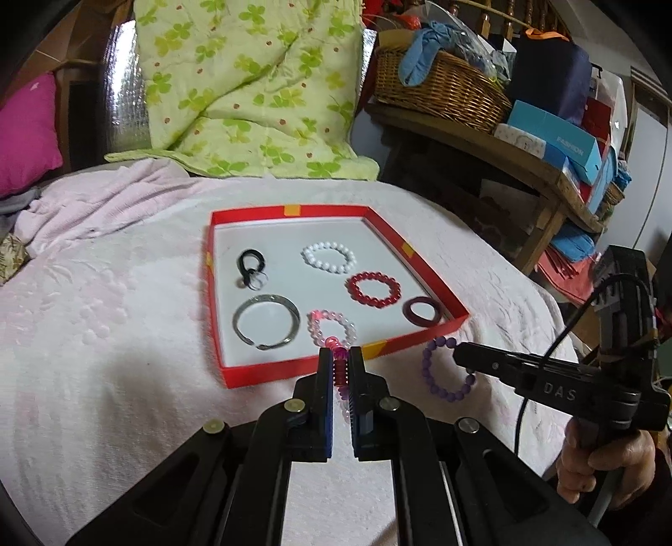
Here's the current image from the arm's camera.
the green clover-print quilt seen at (252, 84) camera distance - 62.3 cm.
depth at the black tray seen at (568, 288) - Black tray not visible.
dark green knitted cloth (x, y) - Not in frame.
pixel of the wicker basket - (441, 88)
